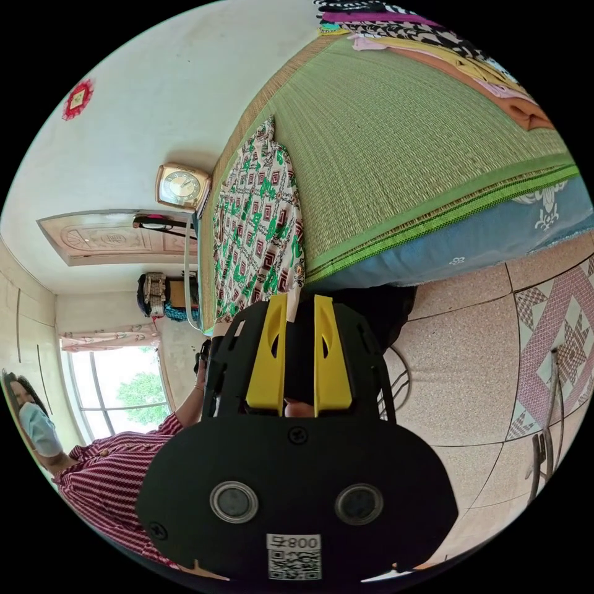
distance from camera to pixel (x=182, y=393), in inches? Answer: 101.6 in.
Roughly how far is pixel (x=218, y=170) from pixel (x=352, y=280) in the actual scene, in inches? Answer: 46.1 in.
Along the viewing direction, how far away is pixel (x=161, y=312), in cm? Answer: 221.4 cm.
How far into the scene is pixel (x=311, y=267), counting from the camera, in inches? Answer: 12.3 in.
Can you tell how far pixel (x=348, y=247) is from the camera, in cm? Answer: 25.3 cm.
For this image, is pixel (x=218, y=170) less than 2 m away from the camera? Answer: Yes.
